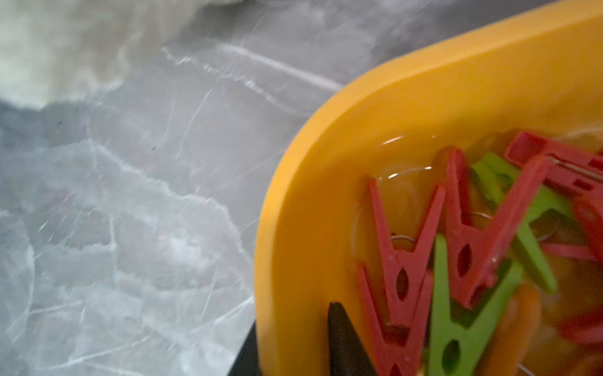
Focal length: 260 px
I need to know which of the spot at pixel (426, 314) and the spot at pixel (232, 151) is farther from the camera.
spot at pixel (232, 151)
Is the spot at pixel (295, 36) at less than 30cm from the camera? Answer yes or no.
yes
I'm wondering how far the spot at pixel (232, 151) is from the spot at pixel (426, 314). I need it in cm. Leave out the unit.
12.5
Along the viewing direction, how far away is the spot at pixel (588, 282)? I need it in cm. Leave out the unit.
10.0
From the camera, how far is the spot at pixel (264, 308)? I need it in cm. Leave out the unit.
7.0
